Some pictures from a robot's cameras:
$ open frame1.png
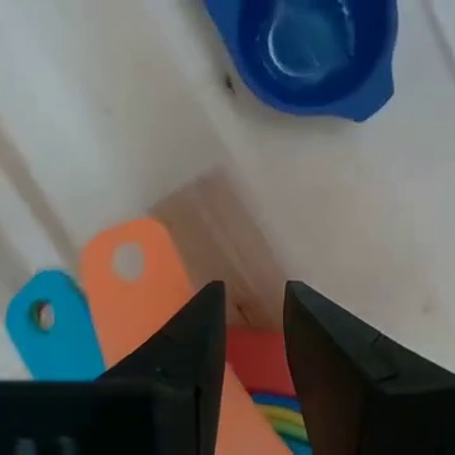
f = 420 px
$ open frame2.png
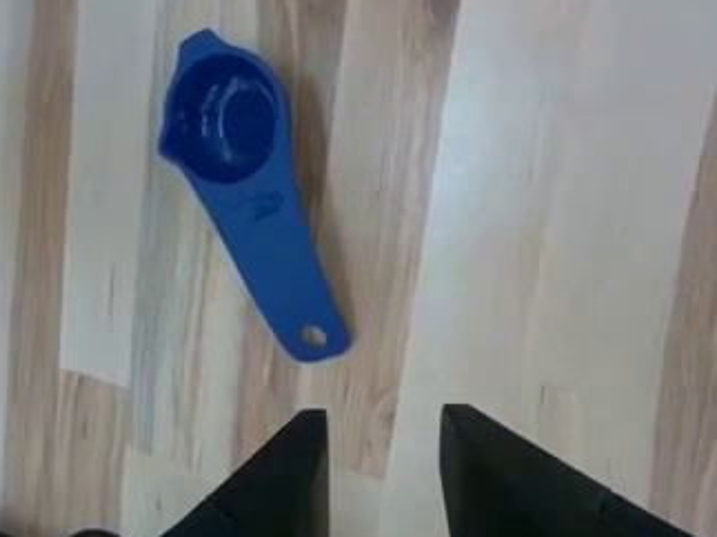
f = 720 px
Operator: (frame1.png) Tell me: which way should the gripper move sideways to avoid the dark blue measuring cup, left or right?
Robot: Left.
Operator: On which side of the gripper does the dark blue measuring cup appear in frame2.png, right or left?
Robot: Left.
